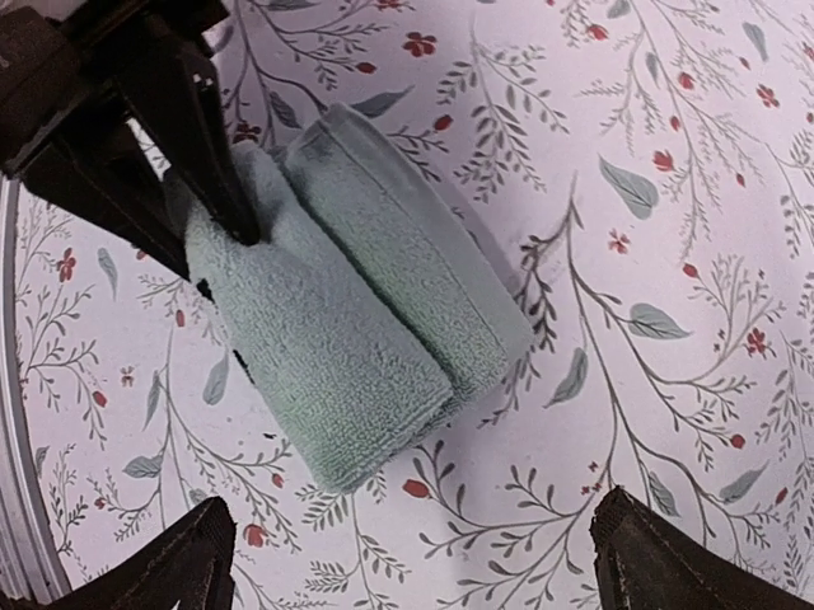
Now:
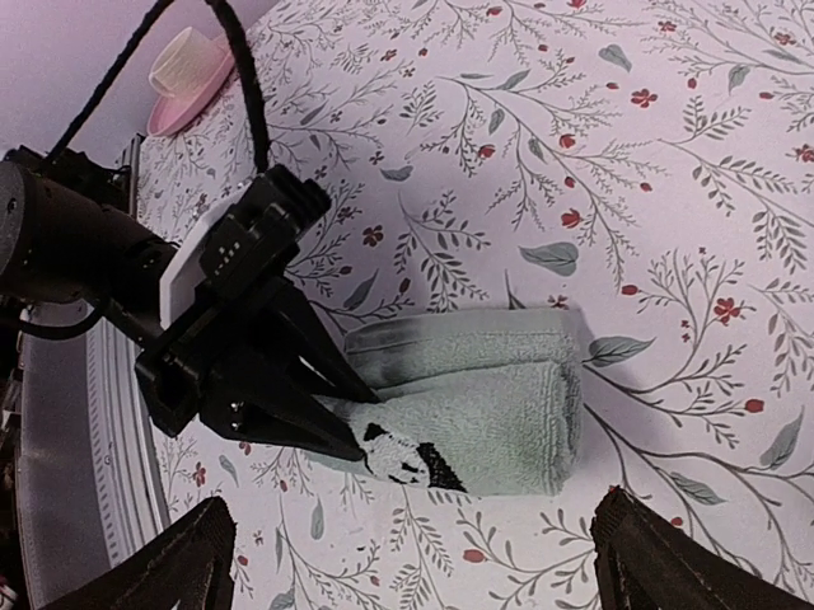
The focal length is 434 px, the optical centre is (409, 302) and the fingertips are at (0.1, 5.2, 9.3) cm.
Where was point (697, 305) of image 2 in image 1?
[737, 322]
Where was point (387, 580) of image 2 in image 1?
[294, 484]
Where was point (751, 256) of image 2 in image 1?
[792, 306]
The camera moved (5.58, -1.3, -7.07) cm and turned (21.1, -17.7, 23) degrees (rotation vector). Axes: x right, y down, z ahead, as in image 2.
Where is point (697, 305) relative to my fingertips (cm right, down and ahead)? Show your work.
Match in image 1: (737, 322)
Lens distortion: too large to triangulate
Depth: about 17.6 cm
Right of the camera: about 13.8 cm
Down from the camera: about 0.2 cm
Offset = (right, down, depth) - fingertips = (13.8, 0.2, 17.6) - (0.1, 5.2, 9.3) = (13.7, -5.0, 8.3) cm
Is that point where the fingertips would close? no
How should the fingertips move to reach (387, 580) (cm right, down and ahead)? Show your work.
Match in image 1: (294, 484)
Lens distortion: large, but it has little effect on this depth
With the camera's turn undone = (294, 484) rotated by (-21.1, 17.7, -23) degrees = (556, 726)
Shift in x = 556 - 387 = 169 px
Pixels from centre = 556 - 409 = 147 px
Depth = (focal length * move right - pixels from centre * move ahead) / shift = (434 * 5.58 - 147 * (-7.07)) / 169 = (2421.72 - (-1039.29)) / 169 = 3461.01 / 169 = 20.5 cm
Right of the camera: about -1.2 cm
Down from the camera: about 15.3 cm
Offset = (right, down, depth) - fingertips = (-1.2, 15.3, 20.5) - (0.1, 5.2, 9.3) = (-1.3, 10.1, 11.2) cm
Is that point where the fingertips would close? no
